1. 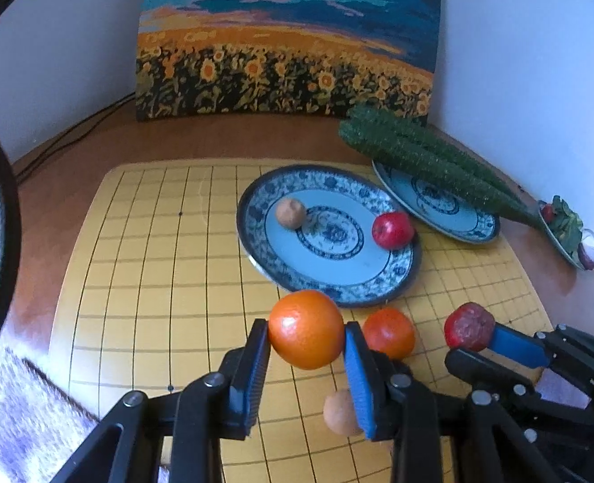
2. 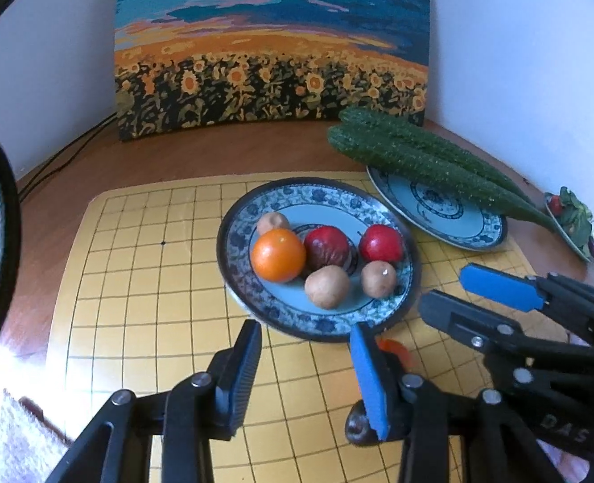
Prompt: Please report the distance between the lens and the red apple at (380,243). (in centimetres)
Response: 17.4cm

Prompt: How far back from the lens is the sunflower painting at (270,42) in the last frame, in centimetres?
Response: 29.0cm

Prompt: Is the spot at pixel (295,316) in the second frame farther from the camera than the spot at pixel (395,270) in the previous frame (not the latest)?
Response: no

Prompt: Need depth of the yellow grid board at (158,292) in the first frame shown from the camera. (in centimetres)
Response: 15.7cm

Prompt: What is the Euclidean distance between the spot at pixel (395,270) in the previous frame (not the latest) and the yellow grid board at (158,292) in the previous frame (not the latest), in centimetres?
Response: 16.8cm

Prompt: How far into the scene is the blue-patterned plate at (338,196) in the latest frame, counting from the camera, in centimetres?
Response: 23.4cm

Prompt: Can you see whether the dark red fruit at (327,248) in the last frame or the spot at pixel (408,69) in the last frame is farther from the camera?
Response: the spot at pixel (408,69) in the last frame

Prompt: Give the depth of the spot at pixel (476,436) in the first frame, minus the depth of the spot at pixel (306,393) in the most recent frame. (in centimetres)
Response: -8.8cm

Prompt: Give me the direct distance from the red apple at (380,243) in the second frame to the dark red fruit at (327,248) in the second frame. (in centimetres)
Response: 3.8cm

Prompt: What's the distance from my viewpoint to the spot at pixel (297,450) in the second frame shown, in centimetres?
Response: 11.1cm

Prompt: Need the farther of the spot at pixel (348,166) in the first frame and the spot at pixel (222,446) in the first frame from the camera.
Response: the spot at pixel (348,166) in the first frame

